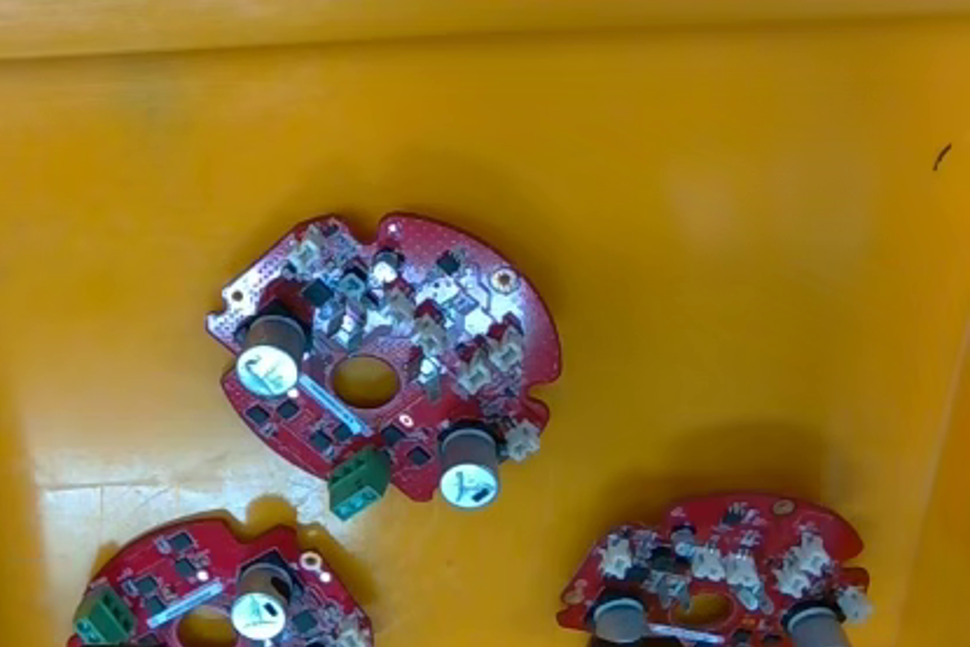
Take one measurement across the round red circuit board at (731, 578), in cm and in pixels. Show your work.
Actual size ≈ 9.0 cm
Endpoints: (577, 573), (867, 583)
Size in the image = √((867 - 577)² + (583 - 573)²) = 290 px
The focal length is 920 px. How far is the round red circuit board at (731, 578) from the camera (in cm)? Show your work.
Distance from the camera = focal length · actual size / size in the image = 920 · 9.0 / 290 = 28.6 cm
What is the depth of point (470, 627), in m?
0.297
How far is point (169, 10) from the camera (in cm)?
15.7
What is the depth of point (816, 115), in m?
0.234
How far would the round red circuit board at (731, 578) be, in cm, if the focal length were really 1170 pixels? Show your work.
Distance from the camera = focal length · actual size / size in the image = 1170 · 9.0 / 290 = 36.3 cm
